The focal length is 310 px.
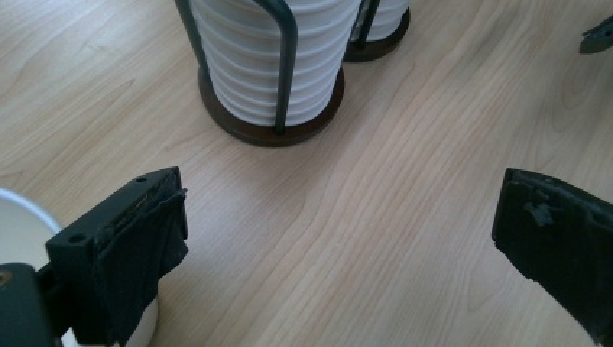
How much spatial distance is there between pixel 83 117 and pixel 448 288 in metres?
0.272

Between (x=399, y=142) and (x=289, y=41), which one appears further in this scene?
(x=399, y=142)

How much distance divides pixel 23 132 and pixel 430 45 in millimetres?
316

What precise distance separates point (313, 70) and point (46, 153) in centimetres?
18.1

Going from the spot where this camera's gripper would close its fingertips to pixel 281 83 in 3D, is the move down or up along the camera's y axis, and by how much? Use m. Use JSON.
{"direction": "up", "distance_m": 0.051}

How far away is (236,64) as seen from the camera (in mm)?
158

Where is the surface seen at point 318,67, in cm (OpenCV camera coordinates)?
(0.6, -5.7, 16.7)

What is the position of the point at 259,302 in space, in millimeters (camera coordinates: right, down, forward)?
(-28, 77, 188)

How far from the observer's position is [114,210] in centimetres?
6.6

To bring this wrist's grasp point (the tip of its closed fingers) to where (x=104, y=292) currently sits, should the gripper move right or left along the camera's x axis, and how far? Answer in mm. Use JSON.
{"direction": "left", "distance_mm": 48}

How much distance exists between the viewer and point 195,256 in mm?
192

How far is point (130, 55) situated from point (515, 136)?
30.9 cm

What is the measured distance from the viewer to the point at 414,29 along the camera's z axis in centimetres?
28.1

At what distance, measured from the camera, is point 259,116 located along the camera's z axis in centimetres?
19.9

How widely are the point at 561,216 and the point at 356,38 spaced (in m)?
0.209

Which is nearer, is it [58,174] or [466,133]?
[58,174]

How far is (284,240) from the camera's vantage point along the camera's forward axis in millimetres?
202

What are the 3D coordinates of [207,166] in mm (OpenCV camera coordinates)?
(-67, -5, 213)

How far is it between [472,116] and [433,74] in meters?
0.048

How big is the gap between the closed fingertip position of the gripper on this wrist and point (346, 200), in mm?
105

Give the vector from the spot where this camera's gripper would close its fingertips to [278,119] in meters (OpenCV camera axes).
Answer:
(-0.027, -0.040, 0.077)

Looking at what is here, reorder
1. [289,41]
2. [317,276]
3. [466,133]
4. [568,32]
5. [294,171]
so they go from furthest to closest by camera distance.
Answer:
1. [568,32]
2. [466,133]
3. [294,171]
4. [317,276]
5. [289,41]

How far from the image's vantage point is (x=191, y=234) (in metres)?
0.196

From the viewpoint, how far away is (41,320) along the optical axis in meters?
0.048

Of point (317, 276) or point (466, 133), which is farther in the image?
point (466, 133)

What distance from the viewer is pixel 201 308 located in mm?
182

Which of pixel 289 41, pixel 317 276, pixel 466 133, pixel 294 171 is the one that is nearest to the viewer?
pixel 289 41
